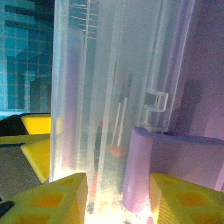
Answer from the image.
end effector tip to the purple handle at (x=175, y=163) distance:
1.2in
